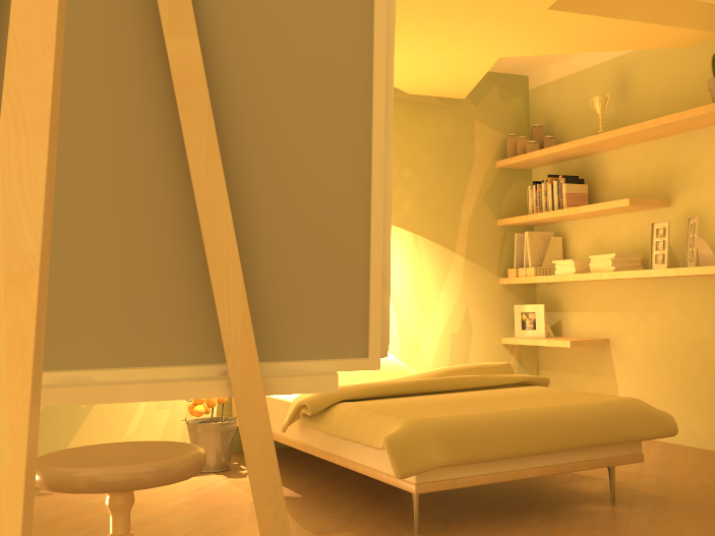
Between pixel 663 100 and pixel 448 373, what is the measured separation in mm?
2063

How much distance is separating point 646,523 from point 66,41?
276 centimetres

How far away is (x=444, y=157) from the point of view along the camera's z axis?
595 centimetres

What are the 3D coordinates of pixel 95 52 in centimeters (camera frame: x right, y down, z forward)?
(-41, -34, 143)

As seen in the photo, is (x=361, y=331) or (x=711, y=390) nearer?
(x=361, y=331)

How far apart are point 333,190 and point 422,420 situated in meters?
1.83

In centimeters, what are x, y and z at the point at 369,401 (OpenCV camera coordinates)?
(5, 56, 385)

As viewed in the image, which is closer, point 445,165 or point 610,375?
point 610,375

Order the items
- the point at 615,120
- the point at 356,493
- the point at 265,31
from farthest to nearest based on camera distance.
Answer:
the point at 615,120
the point at 356,493
the point at 265,31

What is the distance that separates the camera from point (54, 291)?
148 centimetres

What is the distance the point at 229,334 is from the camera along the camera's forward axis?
1.45 metres

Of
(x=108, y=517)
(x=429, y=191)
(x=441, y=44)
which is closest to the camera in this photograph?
(x=108, y=517)

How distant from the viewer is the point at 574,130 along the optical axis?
579 cm

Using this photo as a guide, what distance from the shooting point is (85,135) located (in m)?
1.45

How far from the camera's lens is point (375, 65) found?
149 centimetres

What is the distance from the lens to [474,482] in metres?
3.27

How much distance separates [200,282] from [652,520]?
8.10ft

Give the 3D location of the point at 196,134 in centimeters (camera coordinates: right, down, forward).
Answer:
(-25, -21, 140)

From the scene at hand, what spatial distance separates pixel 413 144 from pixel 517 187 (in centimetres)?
84

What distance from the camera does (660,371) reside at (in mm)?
5101

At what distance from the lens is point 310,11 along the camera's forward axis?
1466 mm

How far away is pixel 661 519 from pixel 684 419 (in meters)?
1.71

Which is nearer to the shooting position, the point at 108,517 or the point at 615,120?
the point at 108,517
